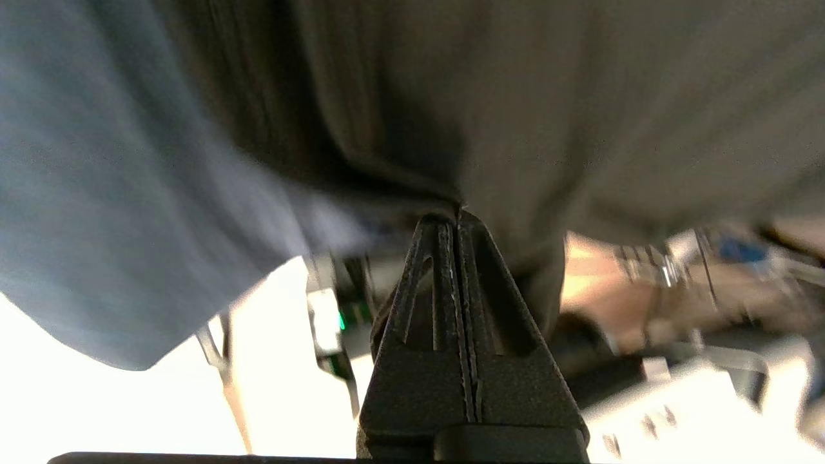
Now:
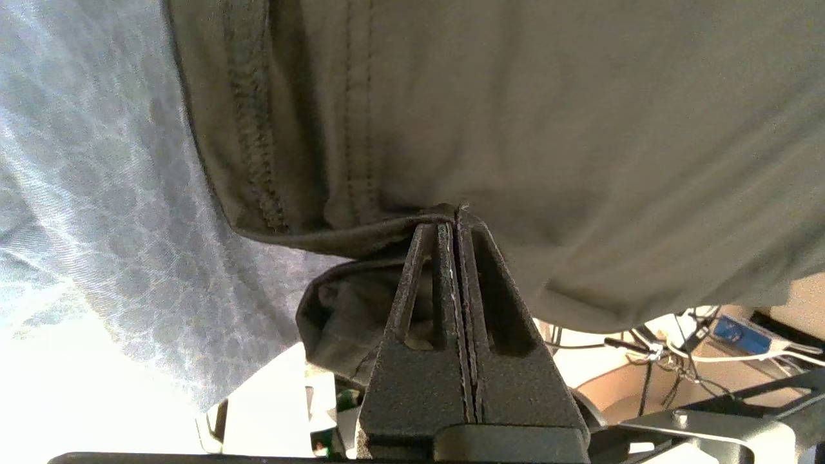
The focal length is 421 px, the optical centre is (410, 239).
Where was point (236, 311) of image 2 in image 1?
[181, 237]
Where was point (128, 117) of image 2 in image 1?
out of view
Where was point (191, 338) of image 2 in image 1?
[115, 276]
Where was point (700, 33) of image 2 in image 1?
out of view
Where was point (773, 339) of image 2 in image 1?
[775, 253]
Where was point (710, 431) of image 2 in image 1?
[725, 350]
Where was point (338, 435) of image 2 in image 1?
[341, 351]
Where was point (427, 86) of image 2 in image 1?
out of view
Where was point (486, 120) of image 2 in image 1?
out of view
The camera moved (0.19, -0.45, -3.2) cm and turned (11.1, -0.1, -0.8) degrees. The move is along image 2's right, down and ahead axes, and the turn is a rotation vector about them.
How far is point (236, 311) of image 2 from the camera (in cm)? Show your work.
Match in image 1: (181, 237)
Lens distortion: small
Corrected for the turn = (181, 237) rotated by (-11.1, 0.1, 0.8) degrees = (177, 316)
Disparity in x = 177 - 236 = -59 px
Pixels from centre = 177 - 410 = -233 px
Depth = (focal length · move right - pixels from centre · move ahead) / disparity = (421 · 0.19 - (-233) · (-3.2)) / (-59) = (79.99 - 745.6) / (-59) = -665.61 / (-59) = 11.3 cm
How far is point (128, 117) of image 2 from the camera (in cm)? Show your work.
Match in image 1: out of view, so can't triangulate
Depth ≈ 8.3 cm
